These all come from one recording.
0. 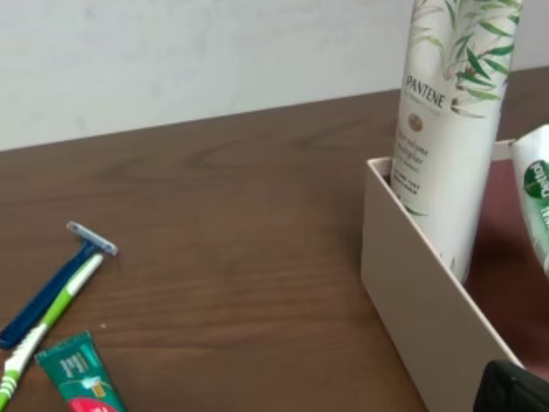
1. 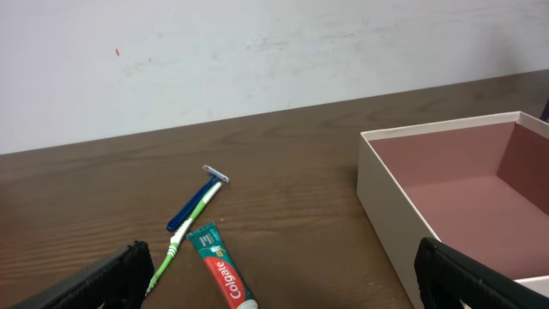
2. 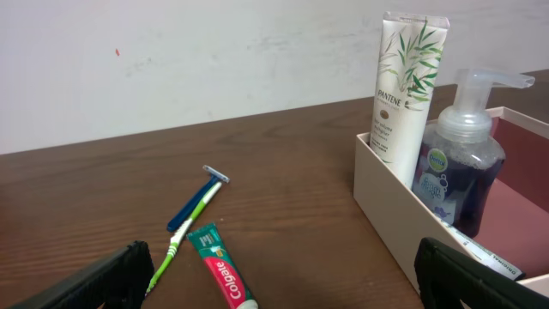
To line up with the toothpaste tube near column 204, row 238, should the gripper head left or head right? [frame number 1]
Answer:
left
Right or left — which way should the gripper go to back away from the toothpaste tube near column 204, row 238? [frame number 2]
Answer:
right
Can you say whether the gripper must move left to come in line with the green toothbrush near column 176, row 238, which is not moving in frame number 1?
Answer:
yes
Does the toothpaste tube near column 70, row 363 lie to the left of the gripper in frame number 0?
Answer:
yes
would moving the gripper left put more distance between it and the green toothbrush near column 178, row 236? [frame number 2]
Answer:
no
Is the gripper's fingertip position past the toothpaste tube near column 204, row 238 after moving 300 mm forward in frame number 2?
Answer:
yes
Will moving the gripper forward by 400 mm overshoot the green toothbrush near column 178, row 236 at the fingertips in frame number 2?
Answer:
yes
